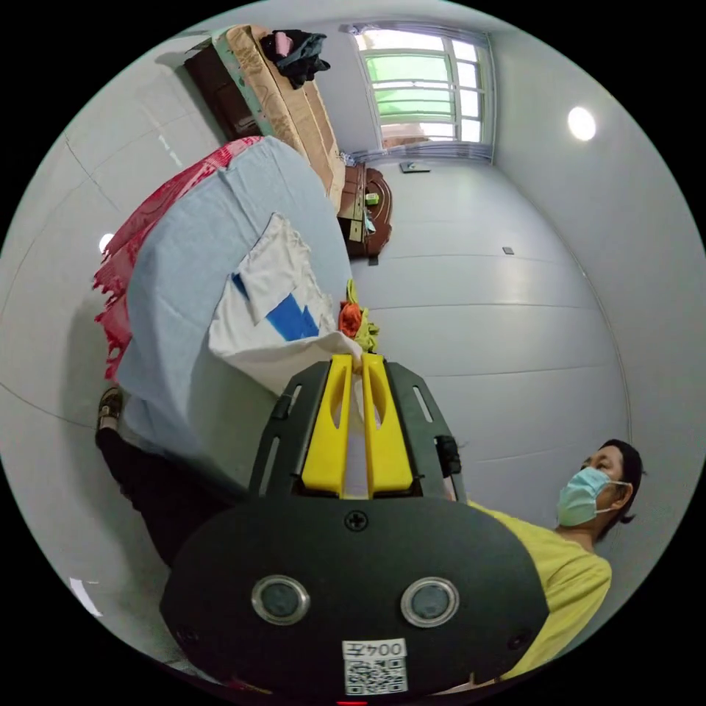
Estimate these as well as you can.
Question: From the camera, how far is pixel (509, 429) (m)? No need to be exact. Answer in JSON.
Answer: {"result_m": 1.2}

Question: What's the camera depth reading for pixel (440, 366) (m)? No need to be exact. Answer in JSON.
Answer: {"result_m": 1.4}

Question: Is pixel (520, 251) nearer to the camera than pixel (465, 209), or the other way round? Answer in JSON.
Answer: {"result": "pixel (520, 251)"}

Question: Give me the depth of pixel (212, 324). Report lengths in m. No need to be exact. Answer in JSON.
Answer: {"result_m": 0.3}

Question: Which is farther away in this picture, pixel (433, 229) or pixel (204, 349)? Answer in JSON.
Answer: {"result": "pixel (433, 229)"}

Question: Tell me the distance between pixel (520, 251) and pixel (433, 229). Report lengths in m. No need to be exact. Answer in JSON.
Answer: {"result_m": 1.0}

